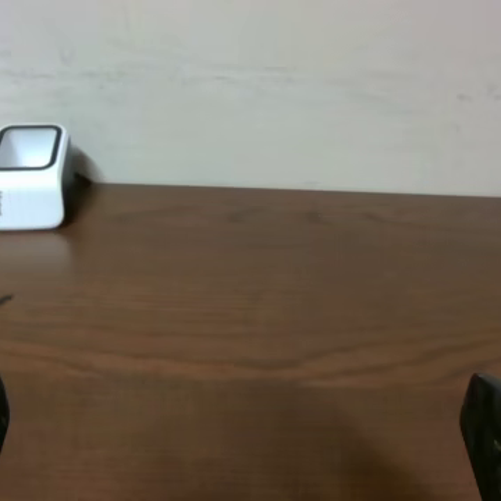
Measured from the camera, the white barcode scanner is 19 inches away.
